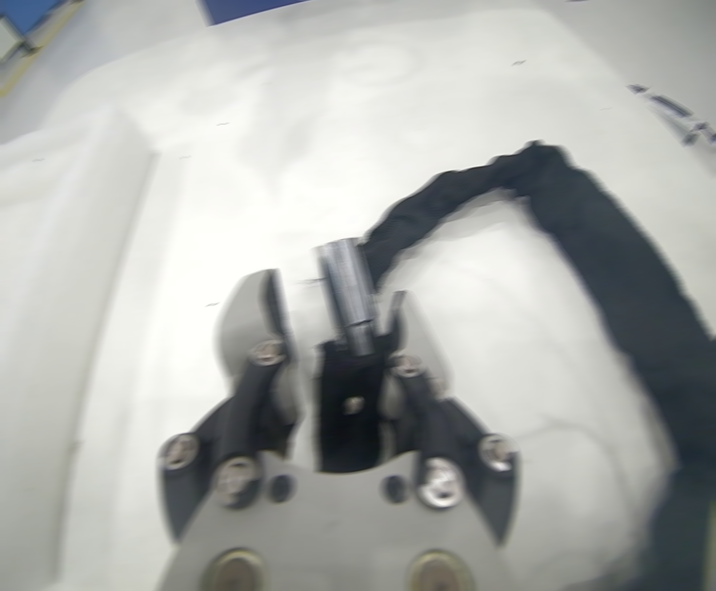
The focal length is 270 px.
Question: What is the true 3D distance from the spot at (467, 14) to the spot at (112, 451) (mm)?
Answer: About 456 mm apart.

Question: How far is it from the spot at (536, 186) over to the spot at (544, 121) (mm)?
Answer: Somewhere around 86 mm.

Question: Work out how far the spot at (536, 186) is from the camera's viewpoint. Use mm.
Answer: It's 137 mm away.

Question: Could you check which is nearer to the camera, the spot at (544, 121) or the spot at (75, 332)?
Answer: Going with the spot at (75, 332).

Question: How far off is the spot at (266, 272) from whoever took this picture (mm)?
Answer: I'd say 109 mm.

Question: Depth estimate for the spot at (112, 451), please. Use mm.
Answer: 126 mm.

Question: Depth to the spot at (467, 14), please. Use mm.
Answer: Its depth is about 248 mm.

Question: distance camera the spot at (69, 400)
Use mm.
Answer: The spot at (69, 400) sits about 135 mm away.

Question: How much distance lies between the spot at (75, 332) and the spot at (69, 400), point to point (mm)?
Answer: approx 37 mm

